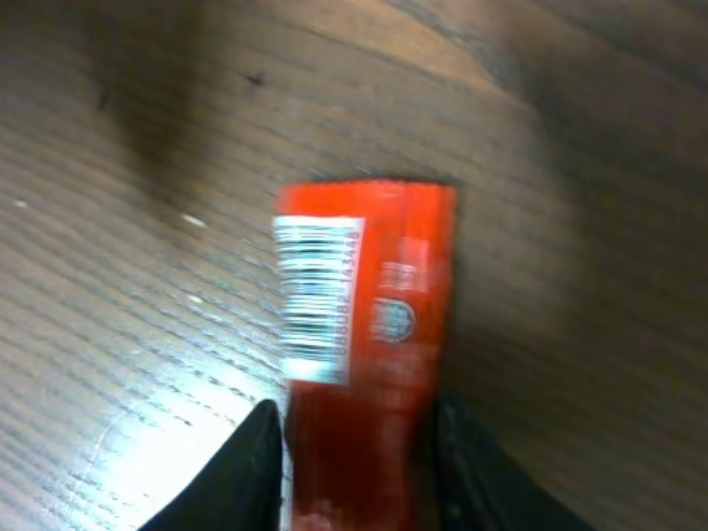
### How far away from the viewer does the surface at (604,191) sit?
10.2 centimeters

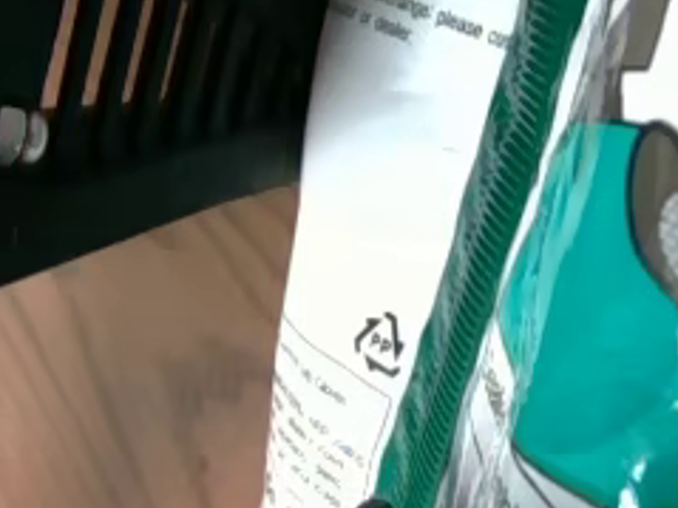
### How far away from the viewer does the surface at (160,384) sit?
23.8 centimeters

